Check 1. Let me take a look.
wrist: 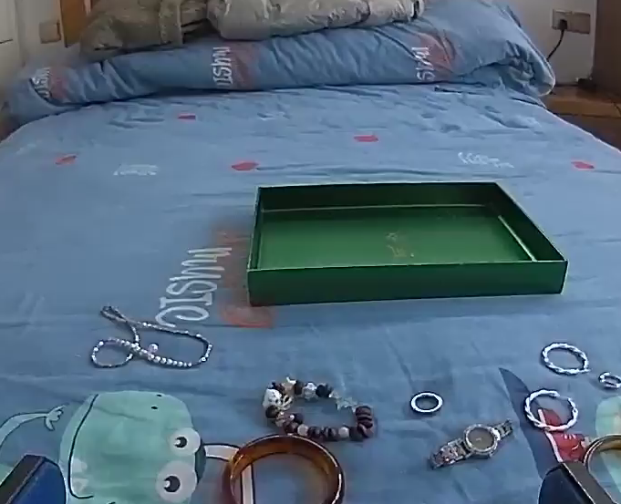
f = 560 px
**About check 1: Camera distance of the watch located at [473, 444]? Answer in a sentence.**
The camera depth at the watch located at [473, 444] is 13.3 inches.

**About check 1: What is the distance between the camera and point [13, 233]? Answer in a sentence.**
From where the picture was taken, point [13, 233] is about 27.3 inches away.

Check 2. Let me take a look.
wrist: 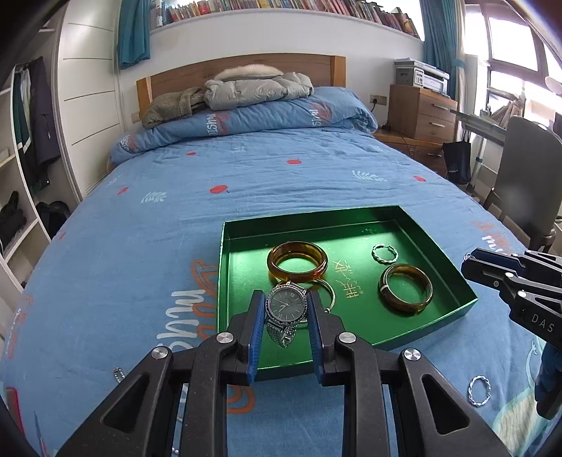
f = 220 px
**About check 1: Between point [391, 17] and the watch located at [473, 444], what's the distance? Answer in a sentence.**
A string stretched from point [391, 17] to the watch located at [473, 444] would measure 54.5 inches.

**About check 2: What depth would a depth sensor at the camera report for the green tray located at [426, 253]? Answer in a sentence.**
The camera sees the green tray located at [426, 253] at a depth of 11.0 inches.

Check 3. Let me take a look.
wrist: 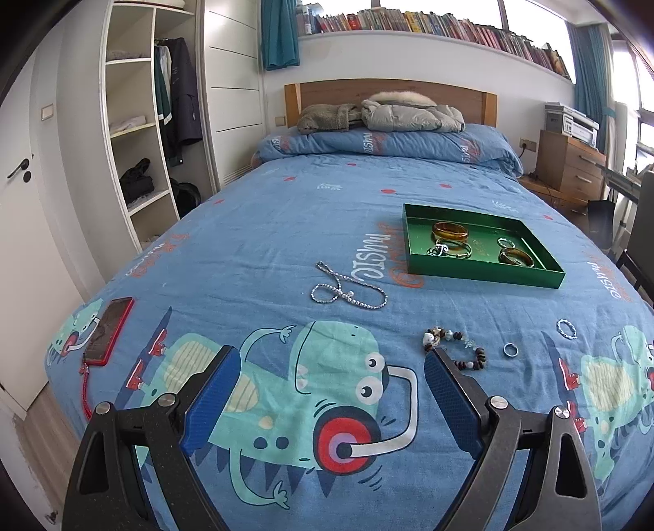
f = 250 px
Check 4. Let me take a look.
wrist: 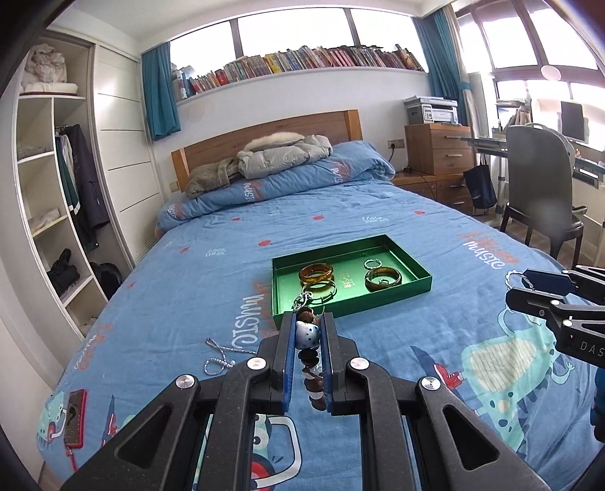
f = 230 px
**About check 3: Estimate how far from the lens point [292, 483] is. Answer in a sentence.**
Relative to the camera, point [292, 483] sits at a depth of 6.2 inches.

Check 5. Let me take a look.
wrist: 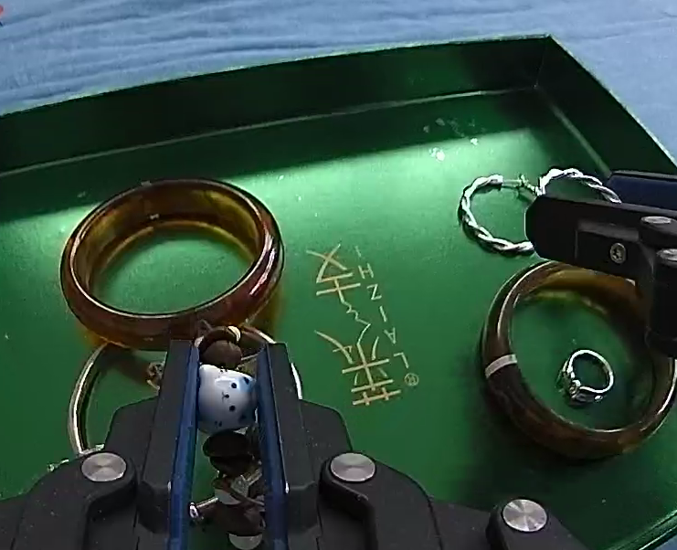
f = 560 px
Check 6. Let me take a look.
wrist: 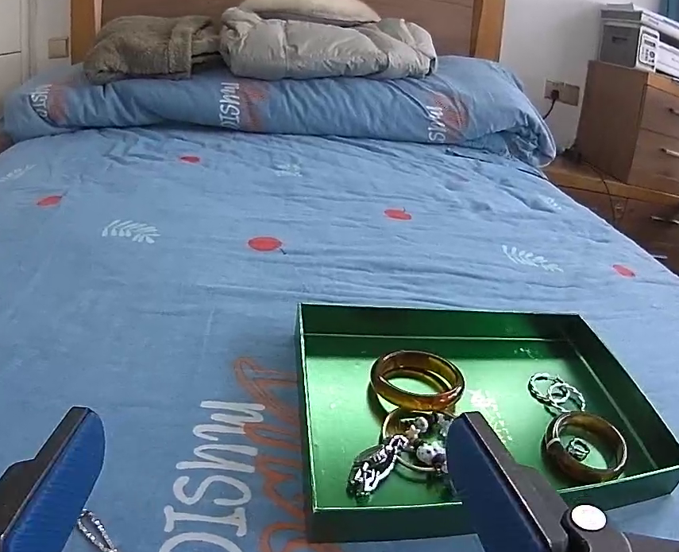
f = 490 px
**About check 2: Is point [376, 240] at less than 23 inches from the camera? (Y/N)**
Y

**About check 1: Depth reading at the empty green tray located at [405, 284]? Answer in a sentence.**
Looking through the camera, the empty green tray located at [405, 284] is about 19.3 inches away.

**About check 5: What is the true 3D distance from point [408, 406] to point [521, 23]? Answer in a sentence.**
In the real scene, point [408, 406] and point [521, 23] are separated by 11.1 inches, point to point.

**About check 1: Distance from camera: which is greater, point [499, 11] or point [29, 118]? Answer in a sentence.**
Between point [499, 11] and point [29, 118], the one lying at greater depth is point [499, 11].

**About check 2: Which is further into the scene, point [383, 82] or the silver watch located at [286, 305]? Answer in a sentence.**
Between point [383, 82] and the silver watch located at [286, 305], the more distant from the lens is point [383, 82].

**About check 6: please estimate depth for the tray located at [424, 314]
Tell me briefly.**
The tray located at [424, 314] sits 17.7 inches from the camera.

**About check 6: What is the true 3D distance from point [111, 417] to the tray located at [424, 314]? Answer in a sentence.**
The distance from point [111, 417] to the tray located at [424, 314] is 11.2 inches.

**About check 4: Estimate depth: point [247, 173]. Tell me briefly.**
Measured from the camera, point [247, 173] is 50.5 inches away.

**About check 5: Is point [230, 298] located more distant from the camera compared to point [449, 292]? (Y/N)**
N

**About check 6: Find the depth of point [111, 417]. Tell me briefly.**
The camera depth at point [111, 417] is 12.5 inches.

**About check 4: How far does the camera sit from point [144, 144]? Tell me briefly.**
Measured from the camera, point [144, 144] is 55.8 inches away.

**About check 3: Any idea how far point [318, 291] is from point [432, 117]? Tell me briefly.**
The straight-line distance between point [318, 291] and point [432, 117] is 50.5 inches.

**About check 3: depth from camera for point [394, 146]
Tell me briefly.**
The range from the camera to point [394, 146] is 46.0 inches.

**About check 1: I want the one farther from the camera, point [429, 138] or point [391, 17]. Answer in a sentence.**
Looking at point [429, 138] and point [391, 17], the one further back is point [391, 17].

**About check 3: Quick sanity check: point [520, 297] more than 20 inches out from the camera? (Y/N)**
N

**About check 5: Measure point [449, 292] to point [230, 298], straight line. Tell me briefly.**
Going straight from point [449, 292] to point [230, 298] covers 3.1 inches.

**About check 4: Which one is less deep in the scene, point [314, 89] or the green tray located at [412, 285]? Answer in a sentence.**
Between point [314, 89] and the green tray located at [412, 285], the one that comes first in depth is the green tray located at [412, 285].

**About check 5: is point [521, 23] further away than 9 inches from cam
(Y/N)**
Y

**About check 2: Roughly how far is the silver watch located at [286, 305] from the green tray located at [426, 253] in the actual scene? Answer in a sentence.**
As the crow flies, the silver watch located at [286, 305] to the green tray located at [426, 253] is 10.8 inches.

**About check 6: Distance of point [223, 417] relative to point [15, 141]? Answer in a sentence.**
The direct distance between point [15, 141] and point [223, 417] works out to 45.0 inches.

